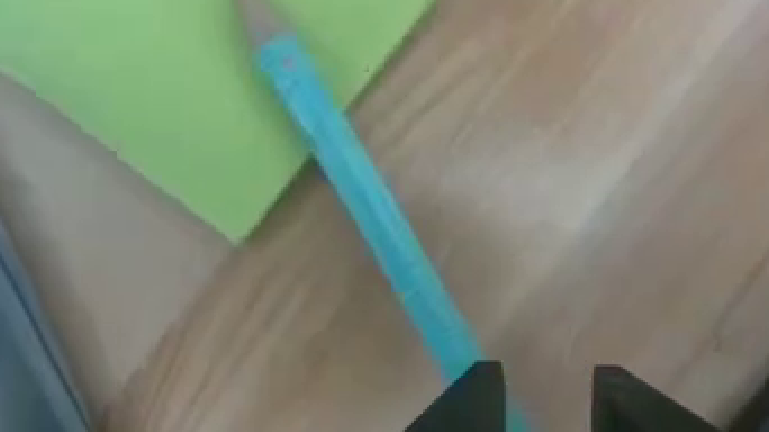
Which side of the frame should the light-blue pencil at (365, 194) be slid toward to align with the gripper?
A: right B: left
A
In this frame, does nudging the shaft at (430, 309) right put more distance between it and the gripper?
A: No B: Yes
A
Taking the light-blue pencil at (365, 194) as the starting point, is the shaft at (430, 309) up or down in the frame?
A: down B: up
A
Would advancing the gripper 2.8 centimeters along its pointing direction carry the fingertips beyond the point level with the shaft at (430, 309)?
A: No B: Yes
B
